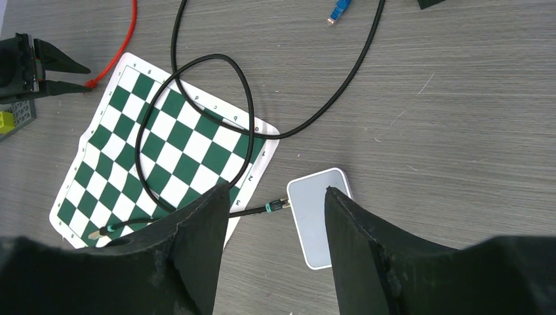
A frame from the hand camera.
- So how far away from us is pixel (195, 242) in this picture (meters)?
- Looks like 0.092 meters.
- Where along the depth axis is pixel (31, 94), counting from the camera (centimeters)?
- Around 40.4 centimeters.
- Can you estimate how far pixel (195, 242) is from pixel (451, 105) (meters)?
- It's about 0.313 meters.
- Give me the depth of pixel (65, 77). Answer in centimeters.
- The camera is 51.1 centimeters from pixel (65, 77).
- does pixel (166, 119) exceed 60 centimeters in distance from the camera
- no
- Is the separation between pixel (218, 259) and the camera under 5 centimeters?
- no
